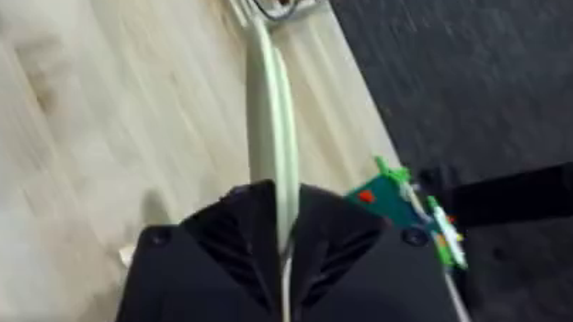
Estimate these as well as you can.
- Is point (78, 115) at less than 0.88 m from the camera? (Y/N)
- Y
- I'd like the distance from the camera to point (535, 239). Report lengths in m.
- 2.123 m
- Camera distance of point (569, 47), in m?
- 2.499 m
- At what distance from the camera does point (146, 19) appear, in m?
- 0.597 m
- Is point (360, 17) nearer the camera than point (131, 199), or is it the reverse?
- Point (131, 199)
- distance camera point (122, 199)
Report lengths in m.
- 0.542 m
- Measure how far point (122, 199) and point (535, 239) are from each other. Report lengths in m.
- 1.995 m
